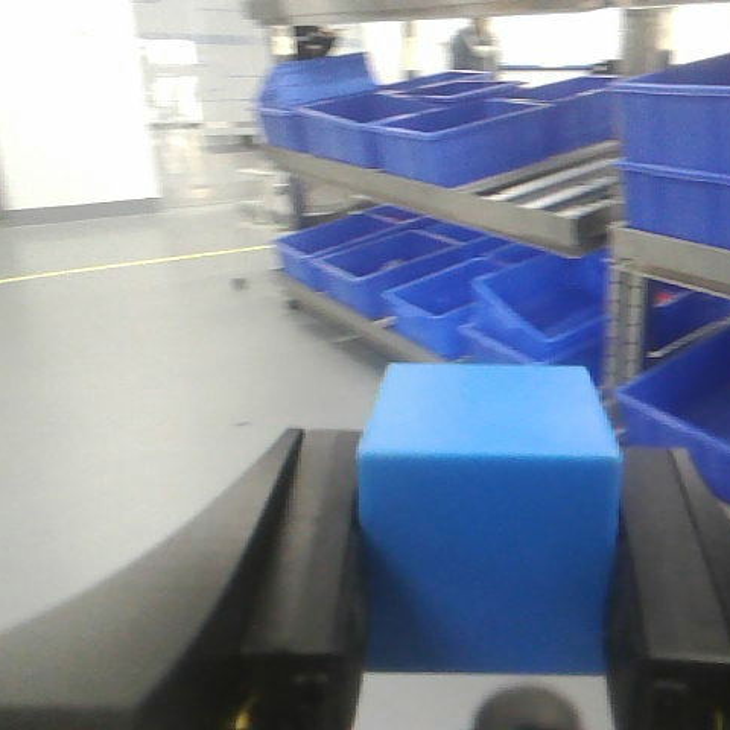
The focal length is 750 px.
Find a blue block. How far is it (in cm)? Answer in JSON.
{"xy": [491, 463], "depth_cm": 9.1}
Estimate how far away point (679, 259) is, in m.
1.259
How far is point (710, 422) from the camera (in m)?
1.913
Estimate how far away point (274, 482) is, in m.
0.099
